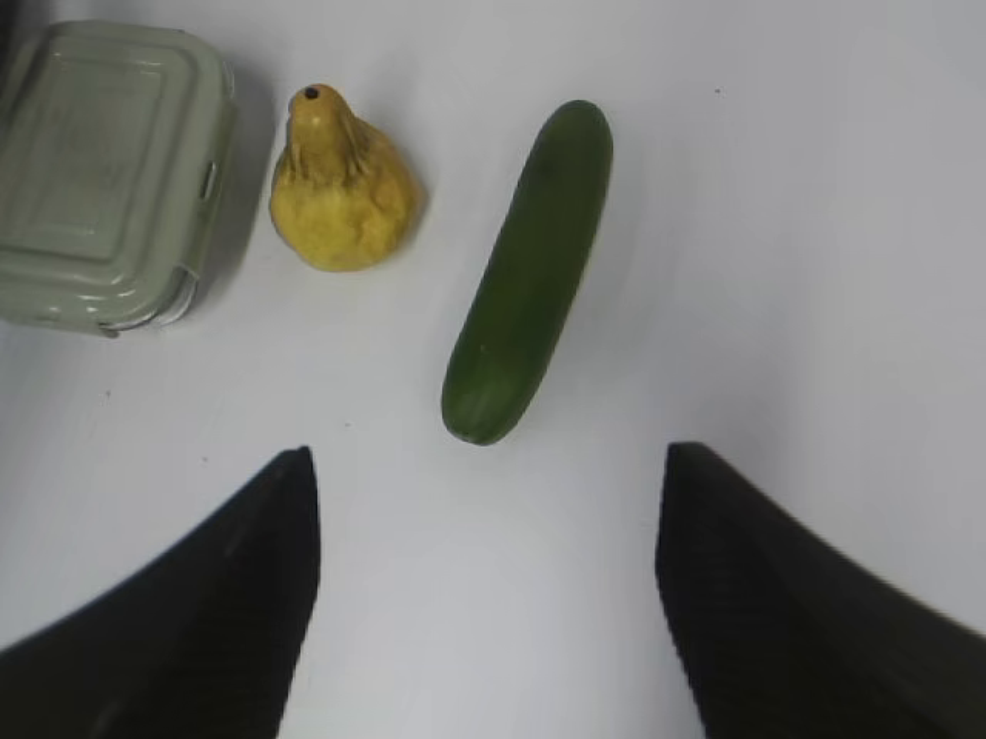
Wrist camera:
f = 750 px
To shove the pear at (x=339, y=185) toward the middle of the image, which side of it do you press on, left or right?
left
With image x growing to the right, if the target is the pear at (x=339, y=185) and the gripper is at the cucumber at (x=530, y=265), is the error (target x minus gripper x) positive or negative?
negative
